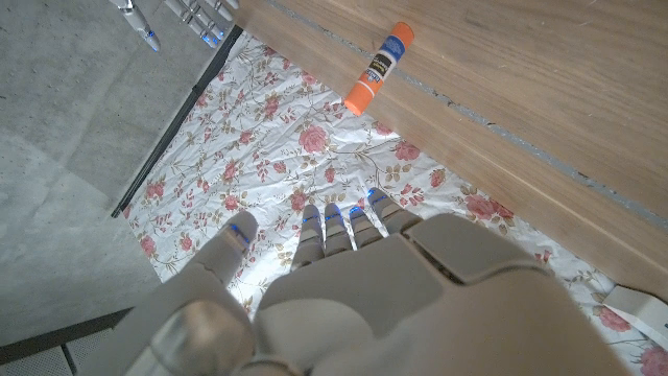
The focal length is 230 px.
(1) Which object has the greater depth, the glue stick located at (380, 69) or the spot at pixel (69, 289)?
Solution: the spot at pixel (69, 289)
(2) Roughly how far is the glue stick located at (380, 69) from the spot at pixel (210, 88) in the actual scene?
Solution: 0.833 metres
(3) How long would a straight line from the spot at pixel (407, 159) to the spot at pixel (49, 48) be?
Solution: 0.989 metres
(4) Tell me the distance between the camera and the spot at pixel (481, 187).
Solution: 0.520 metres
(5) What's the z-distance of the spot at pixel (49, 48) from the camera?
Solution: 0.628 metres
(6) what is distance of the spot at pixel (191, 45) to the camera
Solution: 0.859 metres
